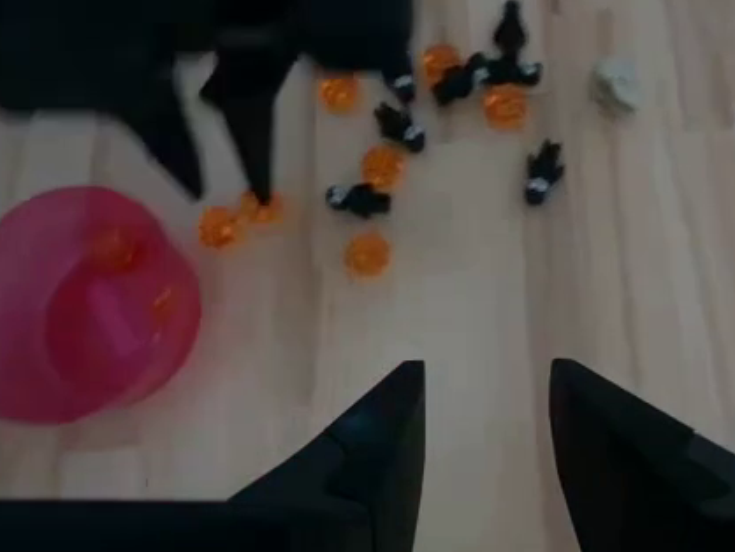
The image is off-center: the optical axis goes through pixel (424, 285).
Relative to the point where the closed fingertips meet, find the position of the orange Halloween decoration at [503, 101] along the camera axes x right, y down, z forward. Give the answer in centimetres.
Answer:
(3.1, -12.1, 21.1)
